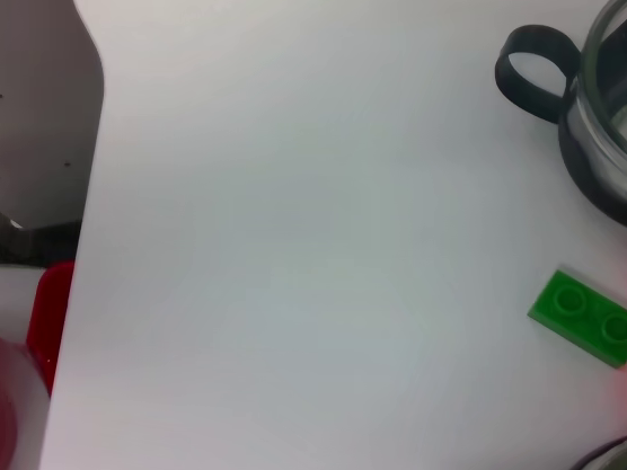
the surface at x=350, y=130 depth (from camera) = 251 mm
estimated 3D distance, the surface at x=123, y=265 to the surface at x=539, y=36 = 159 mm
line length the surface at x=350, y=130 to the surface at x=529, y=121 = 63 mm
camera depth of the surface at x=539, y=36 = 216 mm
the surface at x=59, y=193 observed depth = 979 mm
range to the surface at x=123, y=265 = 245 mm
